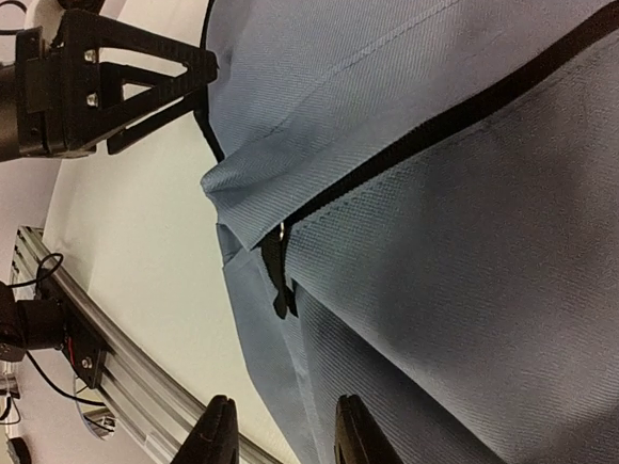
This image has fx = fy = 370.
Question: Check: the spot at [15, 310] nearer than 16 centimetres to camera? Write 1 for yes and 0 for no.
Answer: 0

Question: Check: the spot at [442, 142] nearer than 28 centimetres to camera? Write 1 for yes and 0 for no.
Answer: 1

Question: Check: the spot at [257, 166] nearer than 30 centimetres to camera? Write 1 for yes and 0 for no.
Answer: 1

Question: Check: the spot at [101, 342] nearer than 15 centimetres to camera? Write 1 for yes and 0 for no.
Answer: 0

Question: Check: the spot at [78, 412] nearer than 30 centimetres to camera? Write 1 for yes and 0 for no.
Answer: 0

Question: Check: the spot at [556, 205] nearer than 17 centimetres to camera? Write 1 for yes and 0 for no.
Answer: 1

